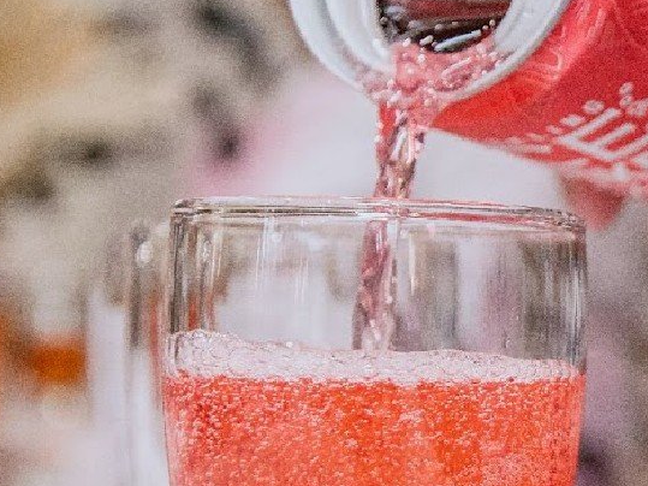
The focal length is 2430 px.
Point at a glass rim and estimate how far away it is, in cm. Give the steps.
Position in the image: (379, 212)
Edges: (174, 206), (584, 220)
Size in pixels = √((584 − 174)² + (220 − 206)²) = 410 px
True size ≈ 5.5 cm
Depth = focal length × true size ÷ size in pixels = 2430 × 5.5 ÷ 410 = 32.6 cm
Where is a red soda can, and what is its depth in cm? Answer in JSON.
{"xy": [601, 3], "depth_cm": 35.3}
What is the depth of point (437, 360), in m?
0.32
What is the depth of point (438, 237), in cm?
32.7
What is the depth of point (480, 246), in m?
0.33
